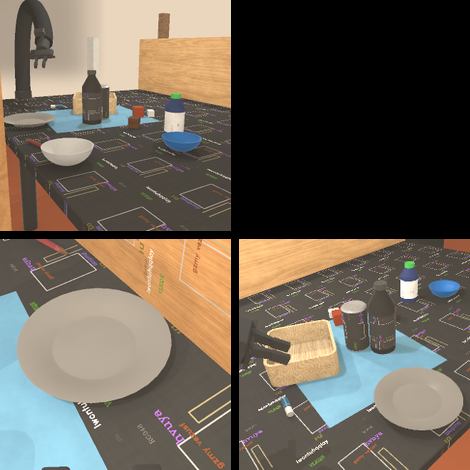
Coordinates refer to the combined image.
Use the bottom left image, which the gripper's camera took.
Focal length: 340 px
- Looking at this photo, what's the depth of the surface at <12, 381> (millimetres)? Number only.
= 374
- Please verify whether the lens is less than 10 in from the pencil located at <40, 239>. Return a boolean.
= False
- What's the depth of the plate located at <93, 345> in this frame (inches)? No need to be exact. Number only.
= 16
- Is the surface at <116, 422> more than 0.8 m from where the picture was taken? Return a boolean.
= False
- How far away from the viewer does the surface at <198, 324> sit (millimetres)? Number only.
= 656
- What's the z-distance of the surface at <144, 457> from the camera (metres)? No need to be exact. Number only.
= 0.32
